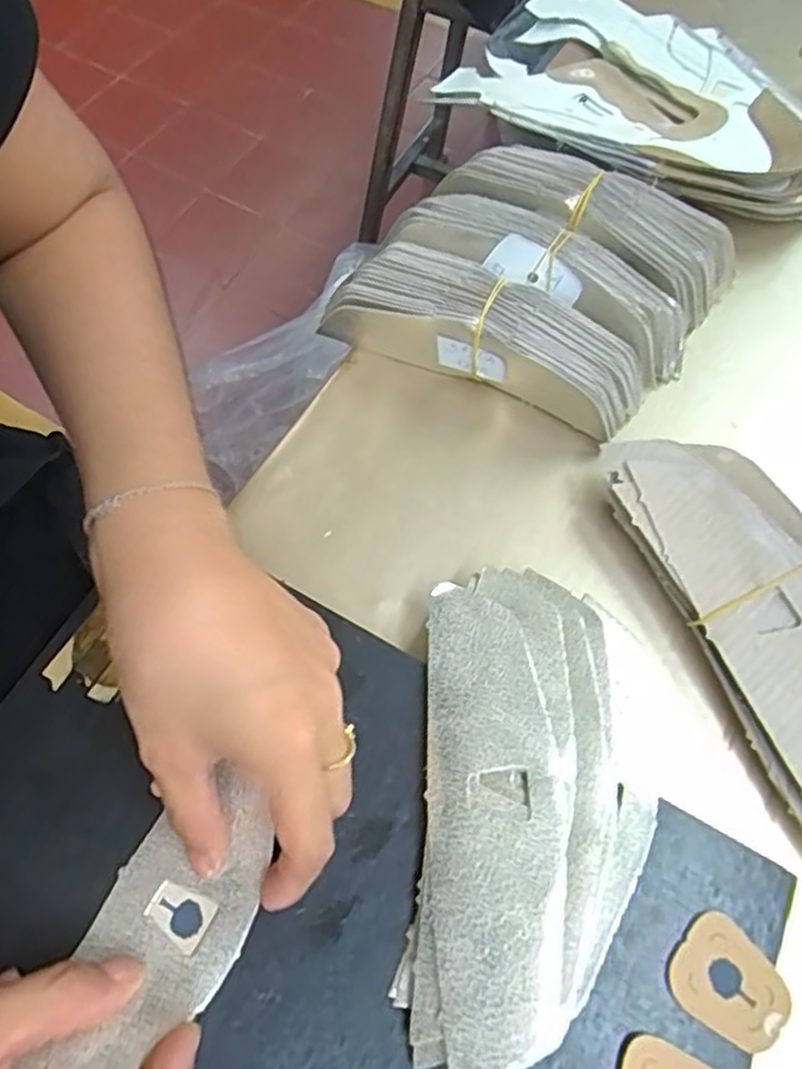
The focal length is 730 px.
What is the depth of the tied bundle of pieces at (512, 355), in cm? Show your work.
Edges: (345, 280), (642, 395)
True size: about 17.4 cm
Size in the image = sqrt((642 - 345)^2 + (395 - 280)^2) = 318 px
Distance from the camera = focal length * true size / size in the image = 730 * 17.4 / 318 = 39.9 cm
